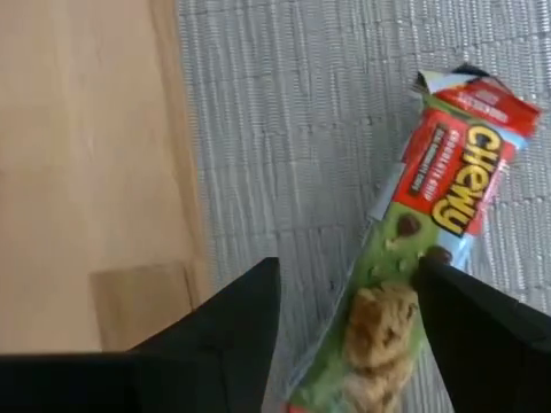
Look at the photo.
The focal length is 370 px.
what is distance of the surface at <25, 70> to the camera
[a] 4.0 centimetres
[b] 14.6 centimetres
[c] 7.6 centimetres
[b]
Would you say the red-and-green Chewy bar at pixel <428, 234> is behind the surface at <105, 288>, depth-wise, from the camera's view?
[a] No
[b] Yes
[a]
How far away from the viewer does the surface at <272, 189> sit?
[a] 13.3 centimetres
[b] 6.4 centimetres
[a]
I want to know how far the surface at <217, 285> is from the camera.
[a] 13.7 centimetres
[b] 7.2 centimetres
[c] 1.9 centimetres
[d] 3.7 centimetres
[a]
how far between the surface at <217, 285> and the red-and-green Chewy bar at pixel <428, 234>
[a] 7.6 centimetres
[b] 4.7 centimetres
[a]
